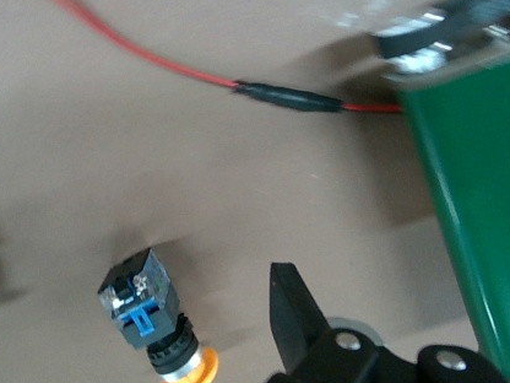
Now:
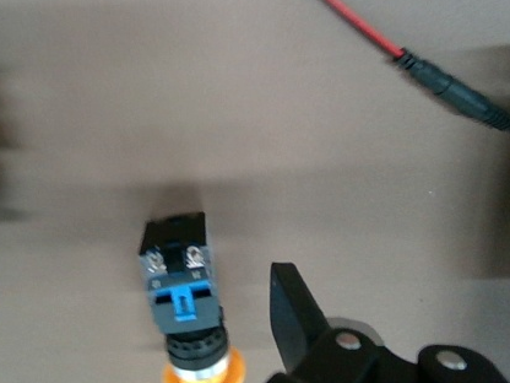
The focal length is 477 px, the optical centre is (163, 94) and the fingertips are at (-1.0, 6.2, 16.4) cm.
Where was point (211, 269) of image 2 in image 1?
[159, 288]
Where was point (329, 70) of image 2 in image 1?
[193, 113]
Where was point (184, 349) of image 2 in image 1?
[159, 357]
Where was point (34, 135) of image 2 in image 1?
[9, 229]
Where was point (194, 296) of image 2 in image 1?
[148, 313]
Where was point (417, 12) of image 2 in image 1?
[237, 51]
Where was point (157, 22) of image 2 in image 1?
[61, 120]
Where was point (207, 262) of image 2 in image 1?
[150, 283]
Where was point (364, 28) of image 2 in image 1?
[202, 76]
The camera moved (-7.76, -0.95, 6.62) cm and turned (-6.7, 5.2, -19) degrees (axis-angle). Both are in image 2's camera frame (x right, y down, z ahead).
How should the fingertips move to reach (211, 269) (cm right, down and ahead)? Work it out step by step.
In image 1: (159, 288)
Lens distortion: small
With the camera's turn undone = (159, 288) rotated by (6.7, -5.2, 19) degrees = (65, 210)
Shift in x = 65 - 211 = -146 px
Pixels from centre = 65 - 163 = -98 px
Depth = (focal length * move right - pixels from centre * move ahead) / shift = (477 * (-7.76) - (-98) * 6.62) / (-146) = (-3701.52 - (-648.76)) / (-146) = -3052.76 / (-146) = 20.9 cm
Right of the camera = (x - centre x) * depth / focal length = (211 - 163) * 20.9 / 477 = 2.1 cm
Down from the camera = (y - centre y) * depth / focal length = (269 - 94) * 20.9 / 477 = 7.7 cm
Offset = (right, down, depth) - fingertips = (2.1, 7.7, 20.9) - (-1.0, 6.2, 16.4) = (3.1, 1.5, 4.5) cm
Between the fingers? no
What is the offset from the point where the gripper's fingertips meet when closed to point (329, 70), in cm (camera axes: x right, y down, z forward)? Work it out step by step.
In image 1: (193, 113)
Lens distortion: small
With the camera's turn undone = (193, 113) rotated by (6.7, -5.2, 19) degrees = (152, 60)
Shift in x = 152 - 329 = -177 px
Pixels from centre = 152 - 163 = -11 px
Depth = (focal length * move right - pixels from centre * move ahead) / shift = (477 * (-7.76) - (-11) * 6.62) / (-177) = (-3701.52 - (-72.82)) / (-177) = -3628.7 / (-177) = 20.5 cm
Right of the camera = (x - centre x) * depth / focal length = (329 - 163) * 20.5 / 477 = 7.1 cm
Down from the camera = (y - centre y) * depth / focal length = (70 - 94) * 20.5 / 477 = -1.0 cm
Offset = (right, down, depth) - fingertips = (7.1, -1.0, 20.5) - (-1.0, 6.2, 16.4) = (8.1, -7.2, 4.1) cm
Between the fingers? no
